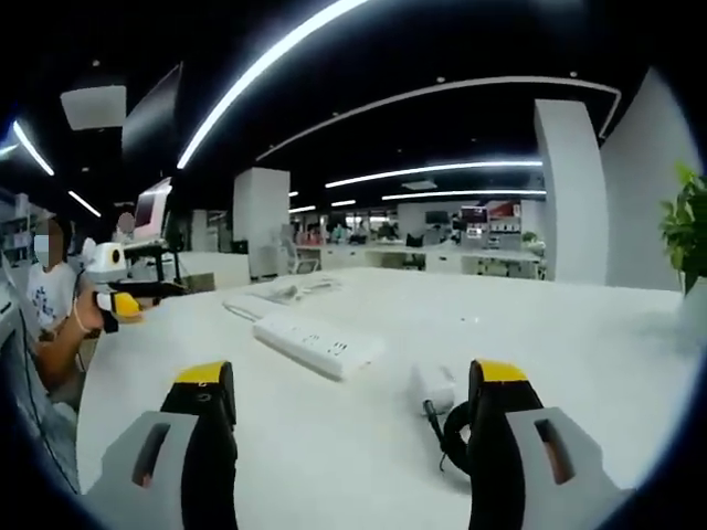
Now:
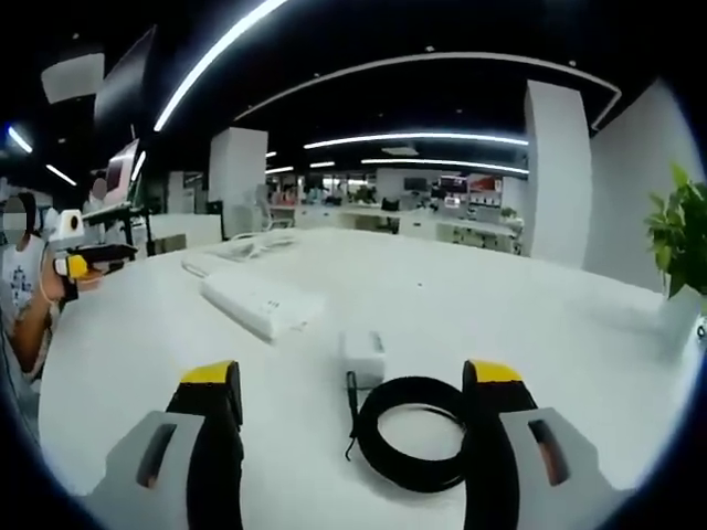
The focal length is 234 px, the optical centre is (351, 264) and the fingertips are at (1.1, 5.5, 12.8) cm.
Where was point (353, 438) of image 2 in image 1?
[444, 453]
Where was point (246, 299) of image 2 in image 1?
[309, 342]
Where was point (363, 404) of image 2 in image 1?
[444, 426]
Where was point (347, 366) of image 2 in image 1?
[423, 395]
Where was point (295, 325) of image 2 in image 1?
[360, 364]
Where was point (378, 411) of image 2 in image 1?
[457, 429]
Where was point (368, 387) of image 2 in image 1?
[444, 411]
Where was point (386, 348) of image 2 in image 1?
[455, 378]
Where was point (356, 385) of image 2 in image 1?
[435, 411]
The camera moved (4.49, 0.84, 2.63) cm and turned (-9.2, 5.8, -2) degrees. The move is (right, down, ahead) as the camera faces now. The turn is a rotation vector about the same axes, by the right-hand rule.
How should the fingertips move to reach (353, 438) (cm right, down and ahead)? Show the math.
In image 1: (444, 453)
Lens distortion: too large to triangulate
Depth ≈ 10.9 cm
Right of the camera ≈ 0.1 cm
Down from the camera ≈ 10.2 cm
From the fingertips = (right, down, depth) − fingertips = (0.1, 10.2, 10.9) − (1.1, 5.5, 12.8) = (-1.0, 4.7, -1.9) cm
Between the fingers? no
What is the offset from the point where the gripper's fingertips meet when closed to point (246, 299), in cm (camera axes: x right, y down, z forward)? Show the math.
In image 1: (309, 342)
Lens distortion: too large to triangulate
Depth ≈ 27.1 cm
Right of the camera ≈ -13.2 cm
Down from the camera ≈ 4.5 cm
From the fingertips = (right, down, depth) − fingertips = (-13.2, 4.5, 27.1) − (1.1, 5.5, 12.8) = (-14.3, -1.0, 14.3) cm
Between the fingers? no
